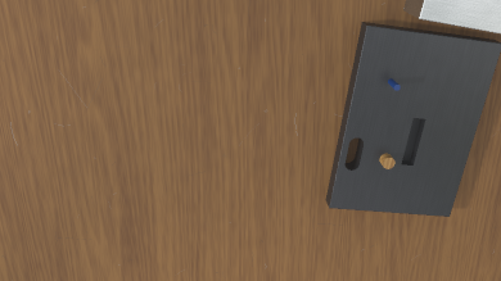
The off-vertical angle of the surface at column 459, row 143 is 90 degrees.
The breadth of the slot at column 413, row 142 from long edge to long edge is 1 cm.
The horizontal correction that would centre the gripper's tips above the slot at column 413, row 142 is 16 cm.
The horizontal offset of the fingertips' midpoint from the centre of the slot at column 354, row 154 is 13 cm.
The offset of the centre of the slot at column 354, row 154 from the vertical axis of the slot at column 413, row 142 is 5 cm.
